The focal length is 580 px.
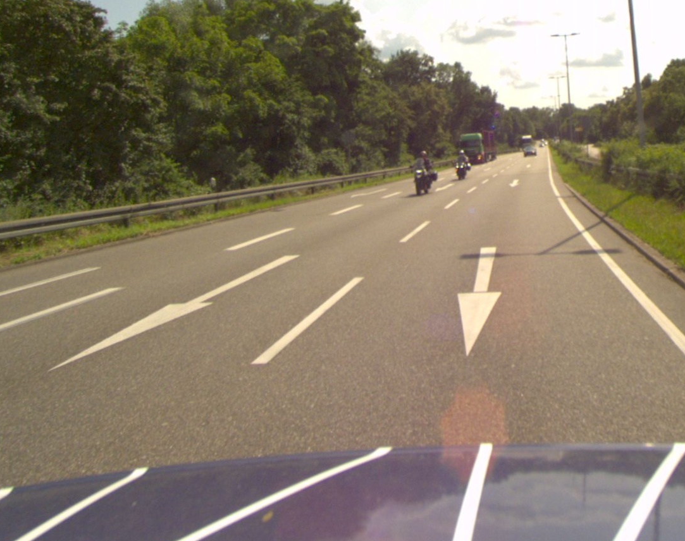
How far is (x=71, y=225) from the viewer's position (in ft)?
46.1

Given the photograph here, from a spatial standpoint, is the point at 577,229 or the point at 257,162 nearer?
the point at 577,229

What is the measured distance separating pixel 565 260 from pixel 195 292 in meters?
5.12

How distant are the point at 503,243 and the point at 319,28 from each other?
34.4m

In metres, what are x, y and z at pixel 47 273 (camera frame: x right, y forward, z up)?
(-4.94, 11.99, 0.08)

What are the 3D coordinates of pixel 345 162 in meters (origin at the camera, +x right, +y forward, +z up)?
(0.39, 37.58, 6.92)

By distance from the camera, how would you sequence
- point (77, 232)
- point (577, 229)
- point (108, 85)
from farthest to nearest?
1. point (108, 85)
2. point (77, 232)
3. point (577, 229)

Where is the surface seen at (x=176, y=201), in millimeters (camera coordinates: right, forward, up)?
(-4491, 18217, 2081)

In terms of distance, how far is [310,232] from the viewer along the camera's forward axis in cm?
1418

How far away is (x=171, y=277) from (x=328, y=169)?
90.8ft

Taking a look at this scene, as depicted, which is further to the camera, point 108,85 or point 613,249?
point 108,85

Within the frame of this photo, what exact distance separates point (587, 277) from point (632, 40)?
33.8 feet

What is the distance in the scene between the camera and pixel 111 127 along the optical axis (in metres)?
21.0

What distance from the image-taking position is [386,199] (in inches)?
896

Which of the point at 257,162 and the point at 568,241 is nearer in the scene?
the point at 568,241

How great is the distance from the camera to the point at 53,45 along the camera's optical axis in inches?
751

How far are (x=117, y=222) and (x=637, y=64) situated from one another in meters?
13.7

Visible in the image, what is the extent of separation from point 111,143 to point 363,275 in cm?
1481

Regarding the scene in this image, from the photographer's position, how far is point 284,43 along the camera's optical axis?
1460 inches

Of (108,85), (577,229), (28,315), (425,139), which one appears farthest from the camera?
(425,139)

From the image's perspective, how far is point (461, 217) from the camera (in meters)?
14.5

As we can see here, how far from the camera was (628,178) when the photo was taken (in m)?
15.3

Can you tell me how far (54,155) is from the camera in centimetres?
1866
